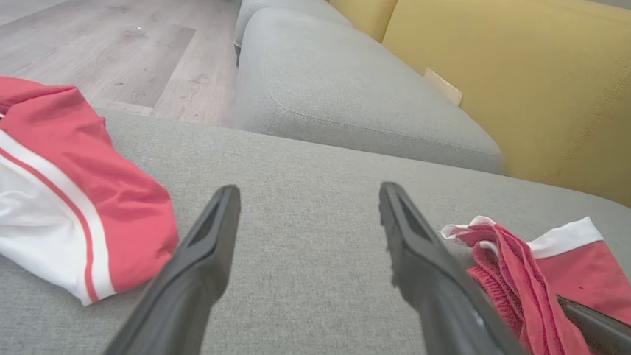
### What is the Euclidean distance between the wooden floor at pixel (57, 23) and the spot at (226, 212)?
2063mm

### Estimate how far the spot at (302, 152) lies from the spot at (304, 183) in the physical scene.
82mm

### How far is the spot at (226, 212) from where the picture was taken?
92mm

